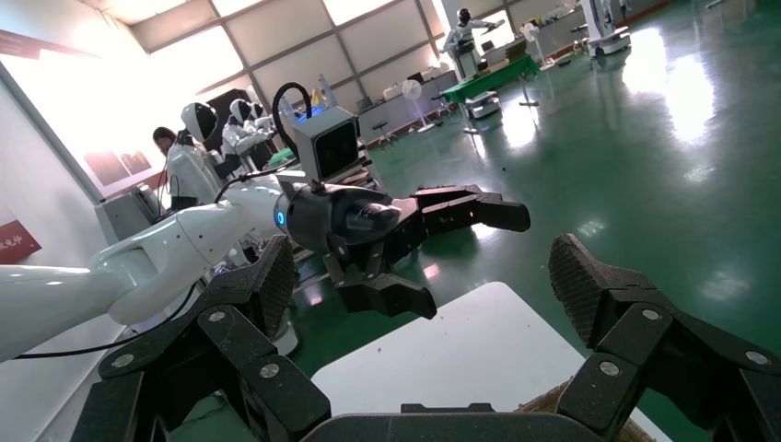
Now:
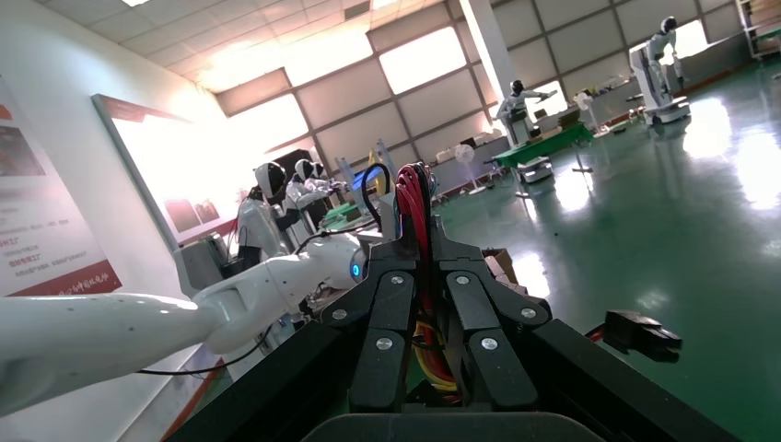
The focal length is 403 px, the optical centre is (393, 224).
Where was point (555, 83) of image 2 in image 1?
[503, 12]
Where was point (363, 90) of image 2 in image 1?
[301, 21]
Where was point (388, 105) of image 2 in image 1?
[329, 38]
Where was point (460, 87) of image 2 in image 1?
[405, 17]
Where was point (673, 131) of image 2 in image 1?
[614, 62]
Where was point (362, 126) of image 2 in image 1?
[302, 62]
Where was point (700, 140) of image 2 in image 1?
[638, 72]
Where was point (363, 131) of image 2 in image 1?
[303, 67]
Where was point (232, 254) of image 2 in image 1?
[165, 206]
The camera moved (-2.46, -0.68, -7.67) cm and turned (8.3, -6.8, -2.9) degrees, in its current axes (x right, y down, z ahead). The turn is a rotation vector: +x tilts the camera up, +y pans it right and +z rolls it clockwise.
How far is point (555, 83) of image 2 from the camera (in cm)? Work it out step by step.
Same point in image 1: (503, 12)
Lens distortion: small
Without the rotation = (503, 12) rotated by (-8.3, 6.8, 2.9) degrees = (557, 82)
Disparity in x = 557 − 555 = 2 px, too small to triangulate
Depth ≈ 879.6 cm
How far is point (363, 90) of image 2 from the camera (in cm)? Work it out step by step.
Same point in image 1: (301, 21)
Lens distortion: small
Without the rotation = (301, 21) rotated by (-8.3, 6.8, 2.9) degrees = (362, 90)
Disparity in x = 362 − 363 = -1 px, too small to triangulate
Depth ≈ 806.1 cm
